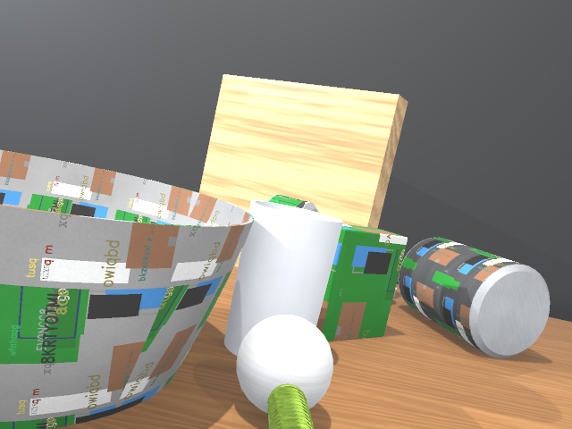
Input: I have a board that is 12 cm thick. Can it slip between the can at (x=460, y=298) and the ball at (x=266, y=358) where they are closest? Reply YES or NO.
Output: YES
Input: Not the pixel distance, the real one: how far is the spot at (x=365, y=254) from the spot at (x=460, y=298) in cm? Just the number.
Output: 10
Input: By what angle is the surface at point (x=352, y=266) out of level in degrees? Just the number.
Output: 90
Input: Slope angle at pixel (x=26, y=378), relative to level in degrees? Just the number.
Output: 73
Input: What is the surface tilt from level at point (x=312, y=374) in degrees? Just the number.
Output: 77
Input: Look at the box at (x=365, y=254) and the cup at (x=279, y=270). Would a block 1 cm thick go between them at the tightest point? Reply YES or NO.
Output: YES
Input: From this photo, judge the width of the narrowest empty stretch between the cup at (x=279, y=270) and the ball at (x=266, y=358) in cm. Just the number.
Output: 2
